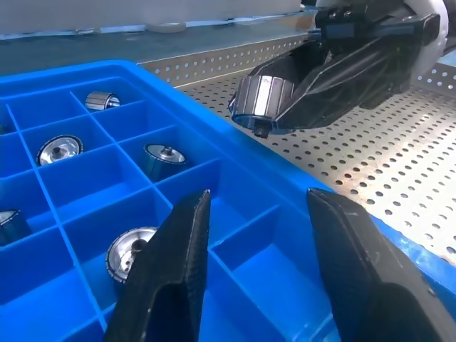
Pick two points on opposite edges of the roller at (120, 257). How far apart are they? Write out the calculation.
Physical span ≈ 2.9 cm
Edge pixels: (110, 275), (139, 228)
Span in the image = √((139 − 110)² + (275 − 228)²) = 55 px
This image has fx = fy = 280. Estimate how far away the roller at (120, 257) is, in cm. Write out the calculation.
Distance = focal length × physical span / span in the image = 280 × 2.9 / 55 = 14.8 cm
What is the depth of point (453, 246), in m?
0.19
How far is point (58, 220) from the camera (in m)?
0.14
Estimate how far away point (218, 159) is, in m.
0.19
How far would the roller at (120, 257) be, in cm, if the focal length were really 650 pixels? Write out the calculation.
Distance = focal length × physical span / span in the image = 650 × 2.9 / 55 = 34.3 cm
